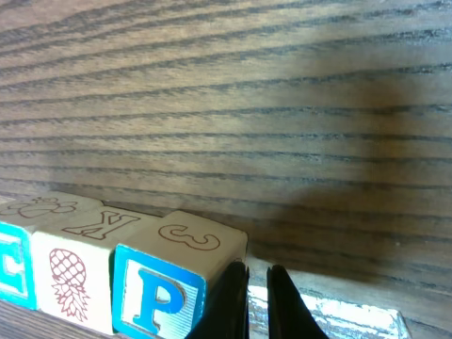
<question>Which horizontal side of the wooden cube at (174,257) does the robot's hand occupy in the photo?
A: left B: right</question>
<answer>B</answer>
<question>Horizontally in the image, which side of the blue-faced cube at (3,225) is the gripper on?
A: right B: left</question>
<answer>A</answer>
